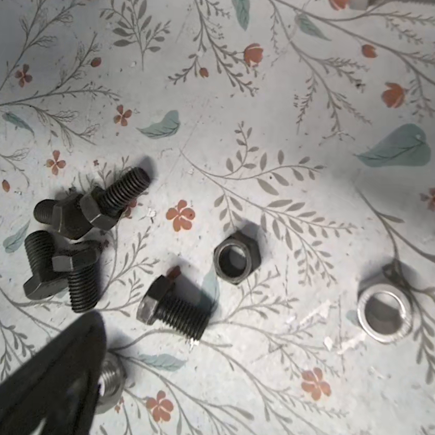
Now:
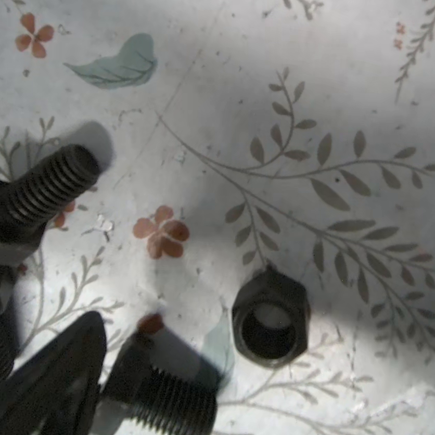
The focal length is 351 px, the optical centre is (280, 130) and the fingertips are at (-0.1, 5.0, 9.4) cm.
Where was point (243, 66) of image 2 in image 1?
[221, 122]
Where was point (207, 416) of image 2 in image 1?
[202, 321]
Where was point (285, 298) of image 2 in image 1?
[242, 242]
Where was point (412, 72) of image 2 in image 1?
[304, 118]
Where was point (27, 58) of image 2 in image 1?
[118, 126]
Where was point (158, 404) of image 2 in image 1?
[173, 310]
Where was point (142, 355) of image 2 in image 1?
[167, 282]
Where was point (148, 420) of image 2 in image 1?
[166, 319]
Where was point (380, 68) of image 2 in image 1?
[288, 117]
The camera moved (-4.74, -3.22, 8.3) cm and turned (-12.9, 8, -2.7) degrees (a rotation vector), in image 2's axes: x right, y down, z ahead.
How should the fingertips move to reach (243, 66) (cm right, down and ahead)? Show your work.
In image 1: (221, 122)
Lens distortion: small
Corrected for the turn = (221, 122) rotated by (12.9, -8, 2.7) degrees = (168, 35)
Shift in x = 168 - 243 = -75 px
Pixels from centre = 168 - 280 = -112 px
Depth = (focal length * move right - pixels from centre * move ahead) / shift = (351 * (-4.74) - (-112) * 8.3) / (-75) = (-1663.74 - (-929.6)) / (-75) = -734.14 / (-75) = 9.8 cm
Right of the camera = (x - centre x) * depth / focal length = (243 - 280) * 9.8 / 351 = -1.0 cm
Down from the camera = (y - centre y) * depth / focal length = (66 - 130) * 9.8 / 351 = -1.8 cm
Offset = (right, down, depth) - fingertips = (-1.0, -1.8, 9.8) - (-0.1, 5.0, 9.4) = (-0.9, -6.8, 0.4) cm
Is that point where the fingertips would close? no
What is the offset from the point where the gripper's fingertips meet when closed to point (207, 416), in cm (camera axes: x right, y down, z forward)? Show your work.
In image 1: (202, 321)
Lens distortion: small
Corrected for the turn = (202, 321) rotated by (12.9, -8, 2.7) degrees = (151, 229)
Shift in y = 229 - 416 = -187 px
Pixels from centre = 229 - 130 = 99 px
Depth = (focal length * move down - pixels from centre * move ahead) / shift = (351 * (-3.22) - 99 * 8.3) / (-187) = (-1130.22 - 821.7) / (-187) = -1951.92 / (-187) = 10.4 cm
Right of the camera: about -2.1 cm
Down from the camera: about 7.9 cm
Offset = (right, down, depth) - fingertips = (-2.1, 7.9, 10.4) - (-0.1, 5.0, 9.4) = (-2.0, 2.9, 1.0) cm
Is that point where the fingertips would close? no
